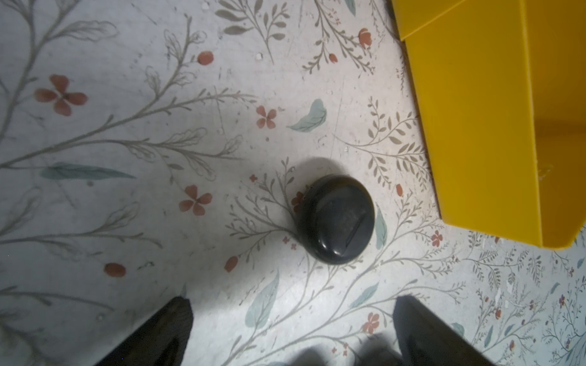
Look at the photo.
I want to know how far the point at (45, 148) is from the camera. Roughly is fine. Tell me briefly.
That's 8 centimetres.
I want to know how far the point at (103, 250) is from the camera. Roughly is fine. Tell me briefly.
9 centimetres, roughly.
Which is nearer to us in this shot, the point at (433, 55) or the point at (454, 338)? Tell me briefly.
The point at (454, 338) is nearer.
Guess how far the point at (184, 190) is from the lens. Roughly is fine. Tell me briefly.
The point at (184, 190) sits about 10 centimetres away.
Quick one: depth of the point at (204, 97)? Roughly is fine. Tell me briefly.
The depth is 10 centimetres.
Report the depth value at the point at (317, 160). Roughly is fine. Tell me briefly.
About 13 centimetres from the camera.
Estimate the real-world distance between the point at (204, 97) and the point at (433, 55). Roughly is fine. Tell me briefly.
I get 14 centimetres.
